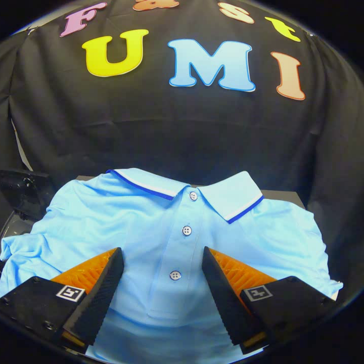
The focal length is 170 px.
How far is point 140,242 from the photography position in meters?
0.140

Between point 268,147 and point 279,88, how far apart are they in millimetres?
336

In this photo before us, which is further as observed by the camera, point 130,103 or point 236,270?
point 130,103

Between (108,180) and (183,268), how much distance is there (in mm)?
137

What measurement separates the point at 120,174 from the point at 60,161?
34.37 inches

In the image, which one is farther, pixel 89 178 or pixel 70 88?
pixel 70 88

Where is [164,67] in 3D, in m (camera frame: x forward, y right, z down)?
(0.546, -0.057, -0.568)

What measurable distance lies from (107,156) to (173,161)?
0.356 m

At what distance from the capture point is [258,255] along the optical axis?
0.434 ft

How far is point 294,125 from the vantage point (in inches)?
23.53

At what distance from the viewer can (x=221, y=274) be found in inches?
3.80

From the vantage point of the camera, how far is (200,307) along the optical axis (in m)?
0.094

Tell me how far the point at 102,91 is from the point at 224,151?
0.670 meters

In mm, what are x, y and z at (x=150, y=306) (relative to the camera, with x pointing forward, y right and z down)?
(92, -22, 111)

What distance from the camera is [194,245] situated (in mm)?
139

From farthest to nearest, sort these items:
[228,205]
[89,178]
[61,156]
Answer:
[61,156]
[89,178]
[228,205]

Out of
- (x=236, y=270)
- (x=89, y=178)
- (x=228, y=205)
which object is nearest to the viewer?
(x=236, y=270)

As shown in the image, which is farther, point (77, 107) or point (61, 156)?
point (61, 156)

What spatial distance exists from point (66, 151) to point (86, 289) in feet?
3.067

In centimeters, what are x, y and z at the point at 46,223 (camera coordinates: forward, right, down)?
(14.3, -16.0, 5.6)

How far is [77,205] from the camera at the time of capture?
0.173m

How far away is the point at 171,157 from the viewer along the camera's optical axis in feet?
2.701

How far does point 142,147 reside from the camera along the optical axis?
79.5 centimetres
